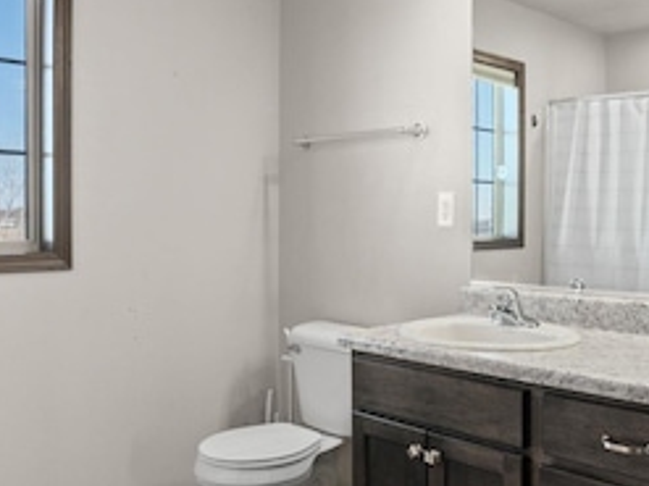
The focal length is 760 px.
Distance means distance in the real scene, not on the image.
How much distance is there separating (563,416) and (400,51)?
164 centimetres

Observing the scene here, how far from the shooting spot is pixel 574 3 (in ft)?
7.66

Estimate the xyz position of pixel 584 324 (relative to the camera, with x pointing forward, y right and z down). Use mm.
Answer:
(2301, 814, 249)

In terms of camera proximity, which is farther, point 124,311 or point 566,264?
point 124,311

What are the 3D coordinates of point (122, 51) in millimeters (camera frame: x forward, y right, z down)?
(2967, -770, -748)

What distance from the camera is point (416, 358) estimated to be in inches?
82.2

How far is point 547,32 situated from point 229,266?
1.66 m

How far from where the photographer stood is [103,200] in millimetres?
2944

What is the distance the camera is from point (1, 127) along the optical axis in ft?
9.30

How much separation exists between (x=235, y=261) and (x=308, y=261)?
32 cm

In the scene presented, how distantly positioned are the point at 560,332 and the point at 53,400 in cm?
182

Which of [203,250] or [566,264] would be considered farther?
[203,250]

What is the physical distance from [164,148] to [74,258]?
56cm

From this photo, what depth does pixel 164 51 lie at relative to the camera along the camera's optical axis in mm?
3080

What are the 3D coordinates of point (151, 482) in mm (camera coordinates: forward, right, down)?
(3111, -671, 940)

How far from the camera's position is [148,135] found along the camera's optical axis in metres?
3.05

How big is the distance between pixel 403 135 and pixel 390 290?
23.8 inches

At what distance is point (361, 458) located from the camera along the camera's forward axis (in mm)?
2282

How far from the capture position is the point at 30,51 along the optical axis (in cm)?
289

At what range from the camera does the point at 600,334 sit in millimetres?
2205
